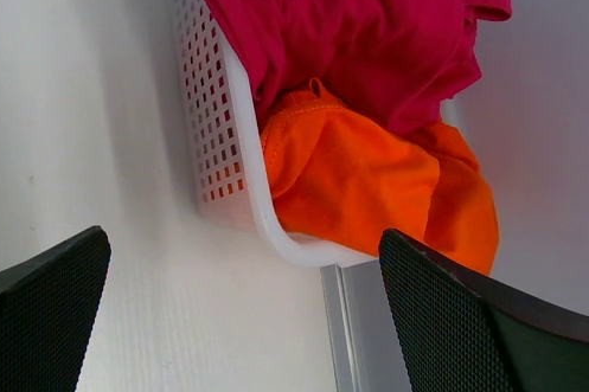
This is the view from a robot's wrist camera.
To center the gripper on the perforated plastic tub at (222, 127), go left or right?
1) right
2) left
2

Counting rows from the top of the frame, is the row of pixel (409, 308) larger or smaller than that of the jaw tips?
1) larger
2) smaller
1

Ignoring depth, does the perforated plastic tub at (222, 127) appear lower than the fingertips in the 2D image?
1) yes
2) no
2

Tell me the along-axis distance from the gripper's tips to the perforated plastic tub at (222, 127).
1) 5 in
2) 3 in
1

